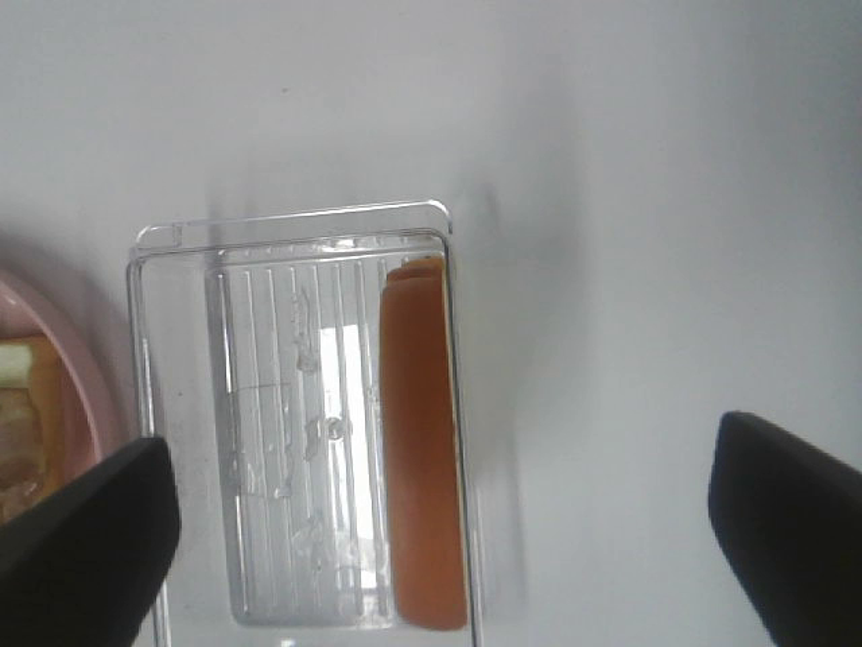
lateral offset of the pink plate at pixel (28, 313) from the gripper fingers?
left: 17.8 cm

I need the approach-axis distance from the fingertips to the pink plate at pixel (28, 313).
18.8 cm

